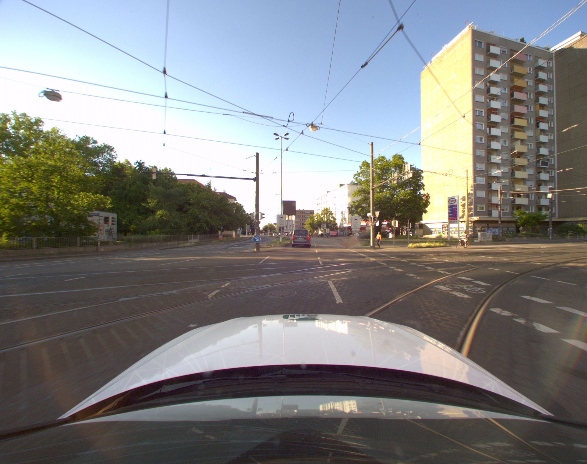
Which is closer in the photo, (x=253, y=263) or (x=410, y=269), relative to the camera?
(x=410, y=269)

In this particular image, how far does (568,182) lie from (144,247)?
81666mm

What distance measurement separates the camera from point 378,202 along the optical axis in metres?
35.2

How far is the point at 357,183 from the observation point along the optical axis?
40.8m

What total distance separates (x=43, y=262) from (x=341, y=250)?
20734 mm

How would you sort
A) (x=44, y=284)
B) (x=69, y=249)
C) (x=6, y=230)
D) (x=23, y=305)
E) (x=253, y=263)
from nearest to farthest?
(x=23, y=305), (x=44, y=284), (x=253, y=263), (x=6, y=230), (x=69, y=249)

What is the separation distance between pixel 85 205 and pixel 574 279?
30835mm

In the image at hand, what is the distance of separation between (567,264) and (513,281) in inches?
262

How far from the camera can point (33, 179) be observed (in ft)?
55.6

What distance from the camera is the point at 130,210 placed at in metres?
40.3

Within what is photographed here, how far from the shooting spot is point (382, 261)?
11843 mm

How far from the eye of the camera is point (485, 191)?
1755 inches

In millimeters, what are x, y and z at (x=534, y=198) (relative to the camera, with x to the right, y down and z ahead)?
(52055, -7004, 48237)

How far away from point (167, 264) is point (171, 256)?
4599 mm

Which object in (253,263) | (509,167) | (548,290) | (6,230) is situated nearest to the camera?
(548,290)

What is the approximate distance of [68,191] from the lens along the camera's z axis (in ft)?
61.0

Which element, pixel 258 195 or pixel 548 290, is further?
pixel 258 195

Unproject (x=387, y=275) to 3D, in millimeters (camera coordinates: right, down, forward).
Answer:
(3265, 1619, 8019)

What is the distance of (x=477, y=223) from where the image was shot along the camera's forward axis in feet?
144

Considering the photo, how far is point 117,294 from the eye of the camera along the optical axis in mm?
5750

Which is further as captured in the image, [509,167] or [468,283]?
[509,167]

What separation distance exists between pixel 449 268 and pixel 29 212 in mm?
31394

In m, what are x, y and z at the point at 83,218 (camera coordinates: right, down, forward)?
(-17.93, -0.99, 18.43)
